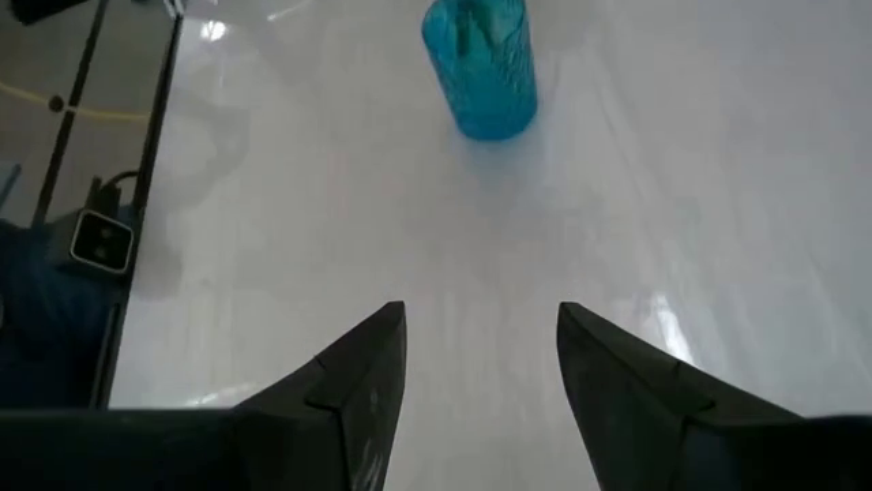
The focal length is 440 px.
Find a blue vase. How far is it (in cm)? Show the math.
Location: (480, 68)
Endpoints: (438, 74), (532, 61)
Apparent span = sqrt((532 - 438)**2 + (74 - 61)**2) = 95 px
True span ~ 6.2 cm
Depth = focal length * true span / apparent span = 440 * 6.2 / 95 = 28.7 cm
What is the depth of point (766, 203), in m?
0.26
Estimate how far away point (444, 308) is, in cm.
28.9
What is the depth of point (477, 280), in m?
0.29
